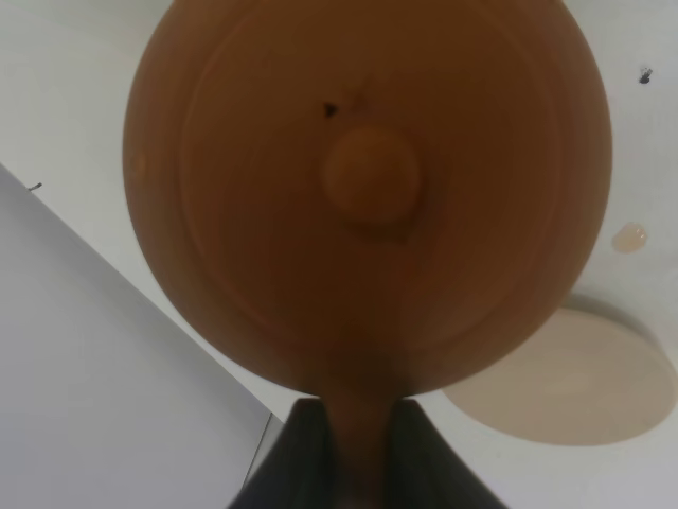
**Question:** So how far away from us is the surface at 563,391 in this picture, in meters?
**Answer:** ~0.279 m.

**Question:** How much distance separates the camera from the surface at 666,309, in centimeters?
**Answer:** ~24.3 cm.

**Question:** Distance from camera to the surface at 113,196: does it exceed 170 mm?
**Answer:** Yes.

